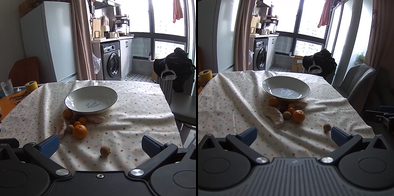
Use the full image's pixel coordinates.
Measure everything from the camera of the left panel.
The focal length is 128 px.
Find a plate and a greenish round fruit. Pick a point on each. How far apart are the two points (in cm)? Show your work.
Plate: pixel (91, 101), depth ≈ 53.3 cm
Greenish round fruit: pixel (70, 128), depth ≈ 38.1 cm
Gap across the image ≈ 10.3 cm
Depth gap = 53.3 − 38.1 = 15.2 cm
Distance = √(gap across the image² + depth gap²) = √(10.3² + 15.2²) = 18.4 cm
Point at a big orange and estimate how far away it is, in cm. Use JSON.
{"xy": [80, 131], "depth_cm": 35.4}
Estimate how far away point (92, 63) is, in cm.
155.0
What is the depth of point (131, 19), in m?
2.490
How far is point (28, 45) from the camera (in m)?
1.212
